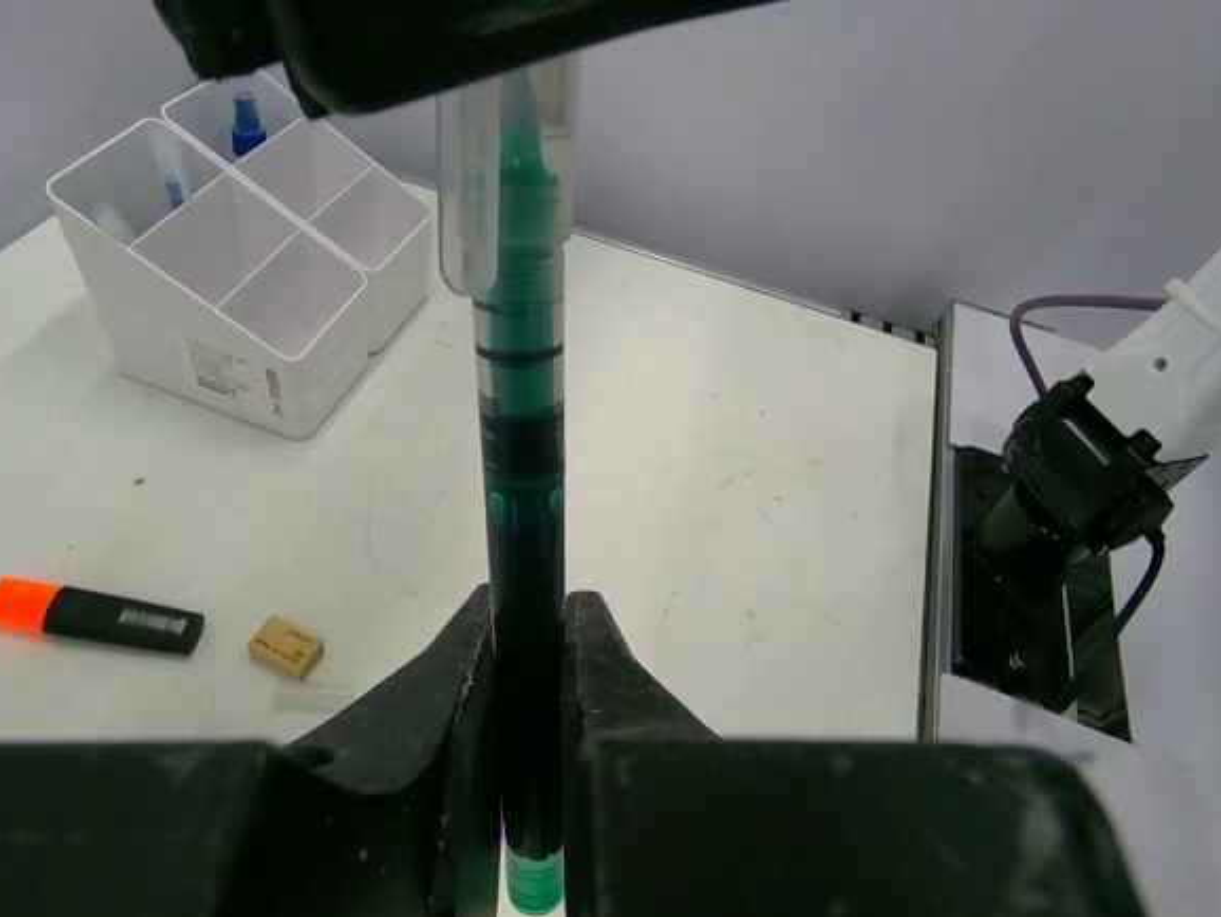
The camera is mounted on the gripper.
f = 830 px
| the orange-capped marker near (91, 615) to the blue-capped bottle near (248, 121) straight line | 13 inches. |
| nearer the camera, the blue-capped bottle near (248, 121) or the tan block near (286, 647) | The tan block. |
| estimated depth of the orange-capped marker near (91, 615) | 17 inches. |
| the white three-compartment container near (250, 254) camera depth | 22 inches. |
